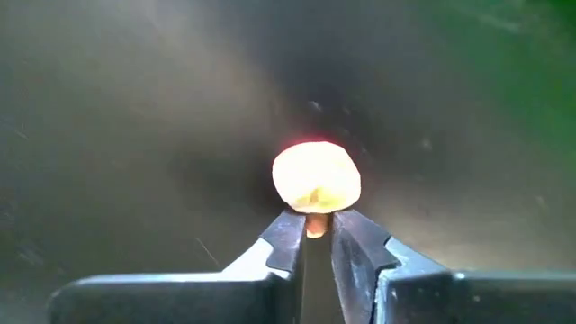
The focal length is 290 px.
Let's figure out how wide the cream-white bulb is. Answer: 3.1 cm
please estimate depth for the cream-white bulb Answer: 10.2 cm
